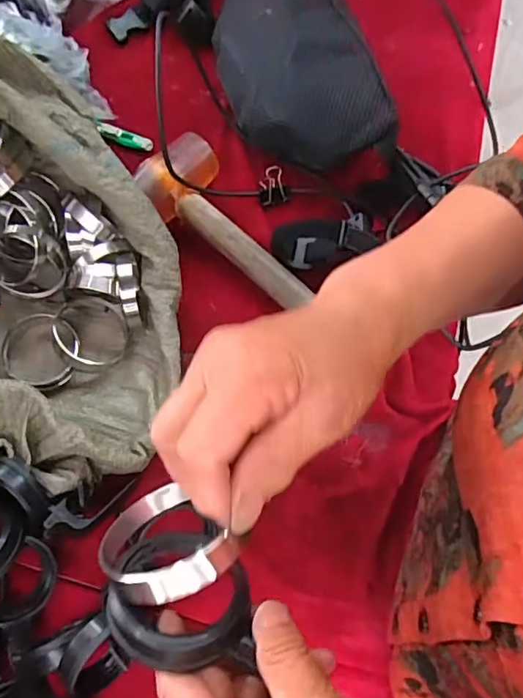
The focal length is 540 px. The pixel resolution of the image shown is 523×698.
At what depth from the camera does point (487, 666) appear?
0.847ft

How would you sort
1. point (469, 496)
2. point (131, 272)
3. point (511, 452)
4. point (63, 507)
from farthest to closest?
1. point (131, 272)
2. point (63, 507)
3. point (469, 496)
4. point (511, 452)

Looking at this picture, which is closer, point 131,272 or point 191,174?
point 131,272

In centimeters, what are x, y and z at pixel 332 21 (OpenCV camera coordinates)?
(6.3, -31.3, 55.8)

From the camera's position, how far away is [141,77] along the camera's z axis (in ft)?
2.059

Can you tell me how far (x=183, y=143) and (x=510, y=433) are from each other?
0.430 metres

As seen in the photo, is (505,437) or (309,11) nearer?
(505,437)

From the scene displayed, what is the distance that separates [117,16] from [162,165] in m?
0.259

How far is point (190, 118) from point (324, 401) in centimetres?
50.5

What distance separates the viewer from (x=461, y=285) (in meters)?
0.283

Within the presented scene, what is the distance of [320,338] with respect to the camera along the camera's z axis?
22.9 centimetres

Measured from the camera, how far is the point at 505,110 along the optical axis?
182.2 cm

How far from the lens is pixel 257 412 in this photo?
0.209 meters

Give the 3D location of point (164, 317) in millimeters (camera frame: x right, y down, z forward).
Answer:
(-88, -27, 475)

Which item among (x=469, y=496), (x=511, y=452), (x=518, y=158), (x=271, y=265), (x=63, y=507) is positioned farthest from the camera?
(x=271, y=265)

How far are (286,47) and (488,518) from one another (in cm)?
50.4

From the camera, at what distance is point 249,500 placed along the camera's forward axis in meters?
0.221

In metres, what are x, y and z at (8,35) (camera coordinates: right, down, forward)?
(-0.261, -0.319, 0.546)

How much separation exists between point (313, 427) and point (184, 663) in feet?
0.408

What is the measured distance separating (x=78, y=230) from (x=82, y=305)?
0.233 ft

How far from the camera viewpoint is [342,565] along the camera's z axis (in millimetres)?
451

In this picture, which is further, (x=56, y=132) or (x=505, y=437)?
(x=56, y=132)

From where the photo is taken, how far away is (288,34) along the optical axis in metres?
0.567
